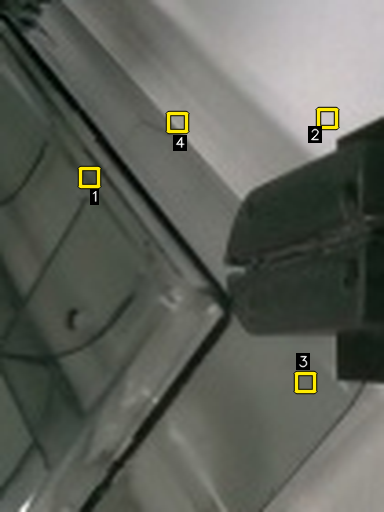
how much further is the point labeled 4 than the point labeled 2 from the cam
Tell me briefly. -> About 3.1 cm further away.
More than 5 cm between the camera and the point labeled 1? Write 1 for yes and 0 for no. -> 1
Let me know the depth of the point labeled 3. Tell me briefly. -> It's roughly 12.4 cm from the lens.
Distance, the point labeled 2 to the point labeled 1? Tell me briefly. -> Looks like 6.2 cm.
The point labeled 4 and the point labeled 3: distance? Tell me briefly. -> About 8.7 cm apart.
